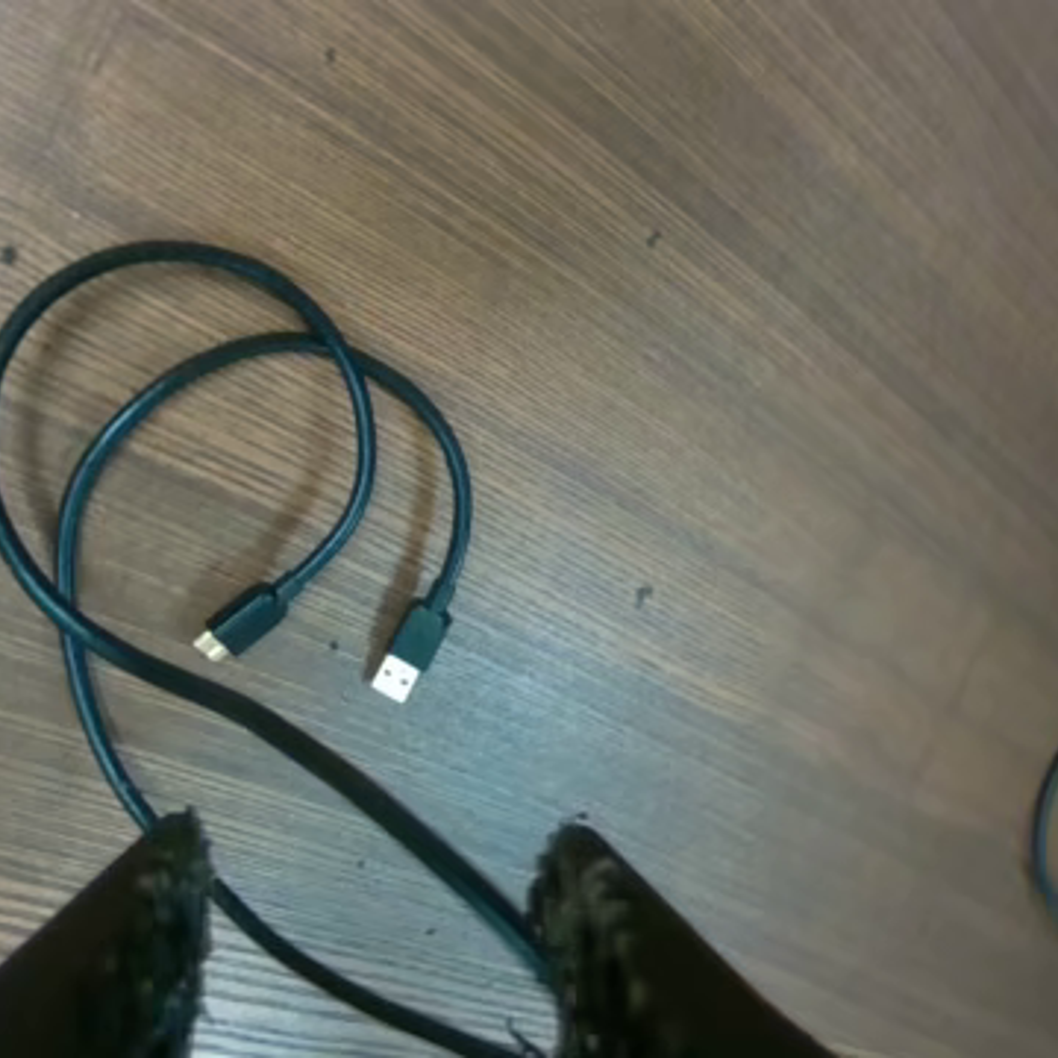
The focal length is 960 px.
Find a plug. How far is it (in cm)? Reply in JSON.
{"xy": [424, 627], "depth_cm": 30.2}
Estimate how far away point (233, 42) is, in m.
0.256
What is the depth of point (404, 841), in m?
0.323
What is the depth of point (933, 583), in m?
0.423
